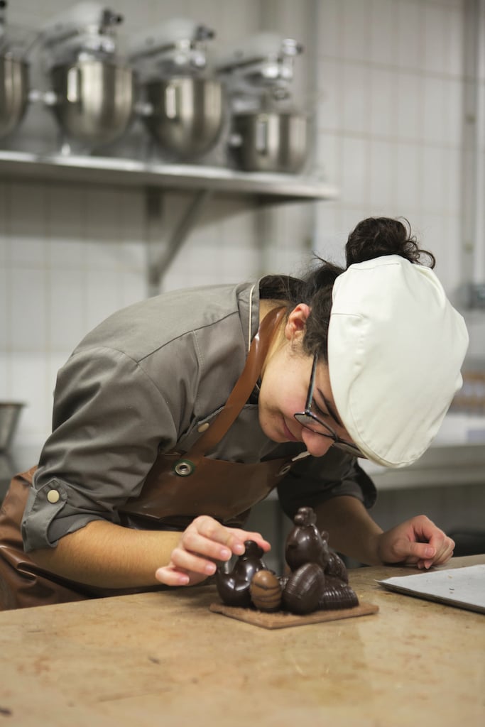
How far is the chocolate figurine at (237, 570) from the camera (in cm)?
115.5
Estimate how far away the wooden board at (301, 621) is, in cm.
111.7
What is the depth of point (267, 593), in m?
1.119
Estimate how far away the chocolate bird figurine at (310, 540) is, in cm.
116.1
